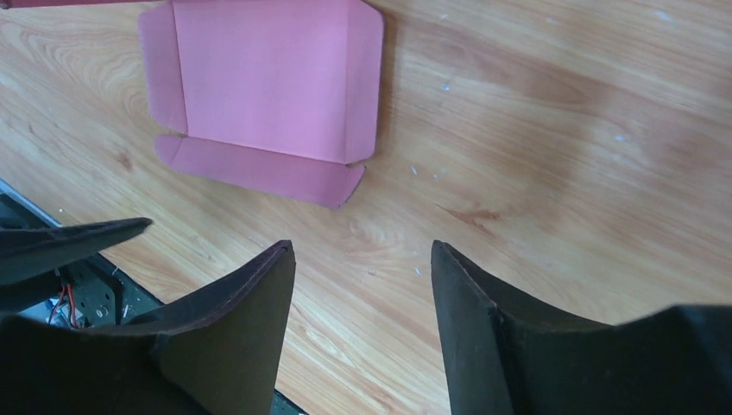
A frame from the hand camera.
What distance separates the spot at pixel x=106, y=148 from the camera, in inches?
around 11.3 inches

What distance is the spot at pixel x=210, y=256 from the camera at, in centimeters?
around 27.0 centimeters

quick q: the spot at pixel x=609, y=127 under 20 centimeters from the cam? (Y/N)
Y

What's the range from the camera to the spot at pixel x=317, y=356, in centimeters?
around 25.1 centimeters

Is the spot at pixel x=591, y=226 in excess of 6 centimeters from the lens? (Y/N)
Y

